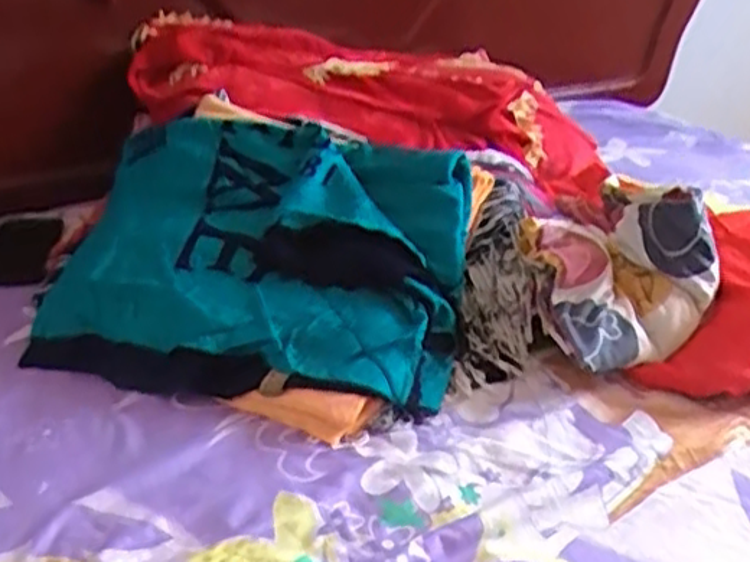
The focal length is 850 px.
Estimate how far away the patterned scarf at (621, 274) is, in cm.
81.9
